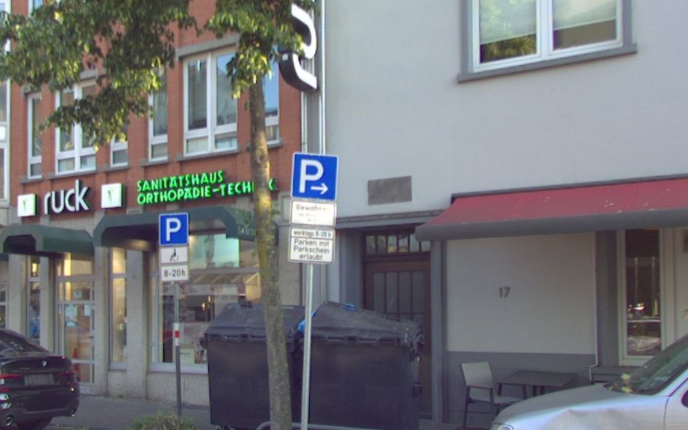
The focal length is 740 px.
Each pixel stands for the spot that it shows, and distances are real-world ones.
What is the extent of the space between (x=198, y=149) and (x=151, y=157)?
907 mm

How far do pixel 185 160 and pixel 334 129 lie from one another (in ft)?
8.67

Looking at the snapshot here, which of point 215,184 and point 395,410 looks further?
point 215,184

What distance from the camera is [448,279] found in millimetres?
10484

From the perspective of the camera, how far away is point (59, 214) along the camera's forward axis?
13282 mm

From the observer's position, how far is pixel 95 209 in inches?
511

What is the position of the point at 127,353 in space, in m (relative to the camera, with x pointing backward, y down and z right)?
(-12.77, 2.38, -3.86)

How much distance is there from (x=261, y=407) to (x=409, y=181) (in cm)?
403

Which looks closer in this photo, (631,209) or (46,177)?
(631,209)

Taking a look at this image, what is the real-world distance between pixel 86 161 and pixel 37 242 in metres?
2.19

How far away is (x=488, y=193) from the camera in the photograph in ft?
33.9

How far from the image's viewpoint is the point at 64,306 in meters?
13.1

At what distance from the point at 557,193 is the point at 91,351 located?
8.13m

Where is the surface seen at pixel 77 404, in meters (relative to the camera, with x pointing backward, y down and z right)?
(-8.82, 2.31, -3.33)

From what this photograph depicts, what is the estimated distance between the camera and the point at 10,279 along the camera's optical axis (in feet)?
44.6

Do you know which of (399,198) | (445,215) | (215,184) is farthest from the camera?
(215,184)

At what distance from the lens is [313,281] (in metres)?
11.2

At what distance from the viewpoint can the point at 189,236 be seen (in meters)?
9.82

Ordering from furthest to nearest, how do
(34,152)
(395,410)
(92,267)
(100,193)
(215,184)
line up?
(92,267) > (34,152) > (100,193) > (215,184) > (395,410)

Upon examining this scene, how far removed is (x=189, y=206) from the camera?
12.2 m

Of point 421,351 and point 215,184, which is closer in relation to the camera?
point 421,351

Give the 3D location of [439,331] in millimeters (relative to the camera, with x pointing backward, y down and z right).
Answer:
(-10625, 1563, 1282)

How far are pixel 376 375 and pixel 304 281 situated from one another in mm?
4730
